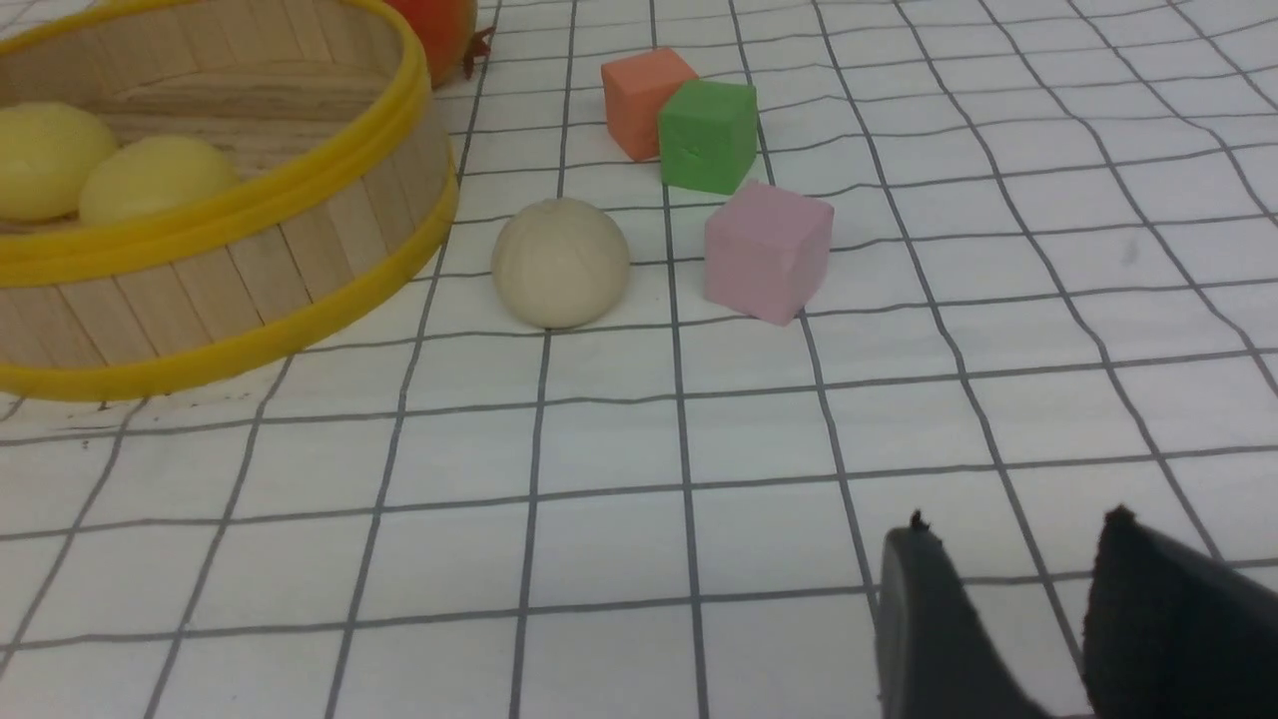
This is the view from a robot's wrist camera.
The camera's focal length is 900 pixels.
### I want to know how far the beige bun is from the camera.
32.1 cm

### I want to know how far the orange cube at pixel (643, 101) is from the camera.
39.5 cm

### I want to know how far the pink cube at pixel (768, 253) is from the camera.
30.5 cm

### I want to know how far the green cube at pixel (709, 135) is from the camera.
37.3 cm

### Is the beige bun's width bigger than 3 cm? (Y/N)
Y

